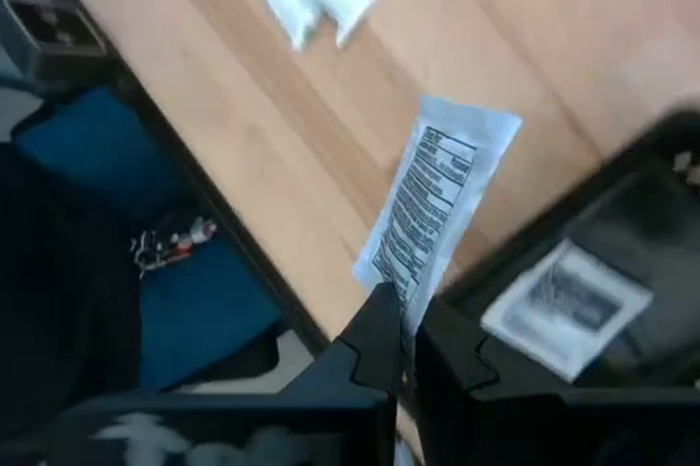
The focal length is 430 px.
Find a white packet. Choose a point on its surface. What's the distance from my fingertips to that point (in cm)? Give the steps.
Where the fingertips would meet: pixel (409, 307), depth ≈ 10.9 cm
White packet: pixel (462, 135), depth ≈ 8.5 cm
Ahead = object depth - fingertip depth = 8.5 - 10.9 = -2.4 cm
Right of the fingertips ≈ 0.8 cm
Down from the fingertips ≈ -3.8 cm
Straight-line distance = √(ahead² + right² + down²) = √((-2.4)² + 0.8² + (-3.8)²) = 4.6 cm
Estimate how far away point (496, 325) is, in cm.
20.7
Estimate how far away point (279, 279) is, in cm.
27.0
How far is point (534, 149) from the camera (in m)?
0.190
